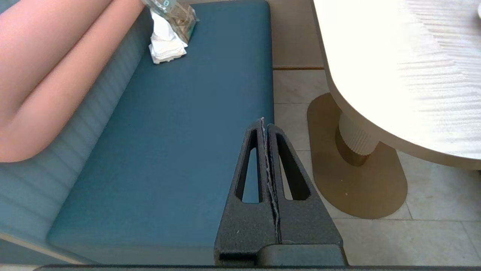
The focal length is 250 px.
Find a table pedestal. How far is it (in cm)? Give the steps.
Pixel: (359, 178)
Edges: (309, 130), (399, 207)
Apparent span = √((399 - 309)² + (207 - 130)²) = 118 px
Actual span ≈ 51.5 cm
Depth = focal length × actual span / apparent span = 250 × 51.5 / 118 = 109.1 cm
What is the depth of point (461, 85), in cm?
34.1
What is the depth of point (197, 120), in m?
0.722
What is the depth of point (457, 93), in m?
0.332
